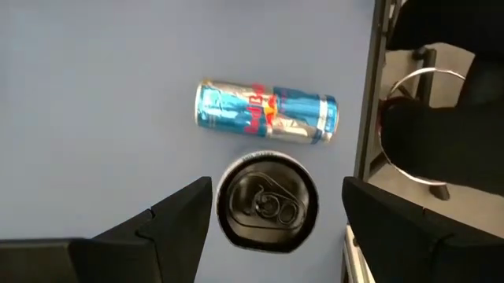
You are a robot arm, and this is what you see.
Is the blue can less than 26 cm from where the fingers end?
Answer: yes
